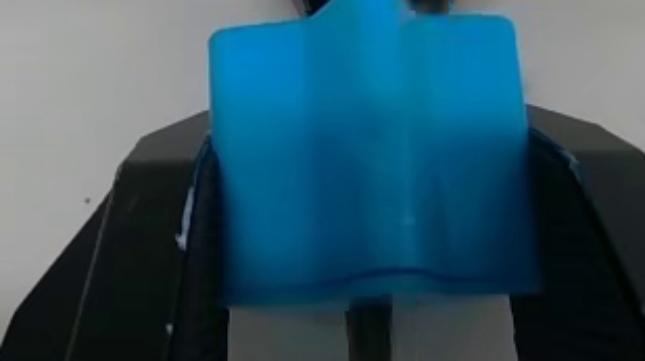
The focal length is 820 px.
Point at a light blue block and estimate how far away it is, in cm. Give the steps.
Position in the image: (368, 117)
Endpoints: (217, 154), (527, 130)
Size in the image = sqrt((527 - 217)**2 + (154 - 130)**2) = 311 px
Real size ~ 3.1 cm
Distance = focal length * real size / size in the image = 820 * 3.1 / 311 = 8.2 cm
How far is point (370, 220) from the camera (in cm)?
7.3
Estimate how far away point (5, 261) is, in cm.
9.8
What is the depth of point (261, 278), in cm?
7.5
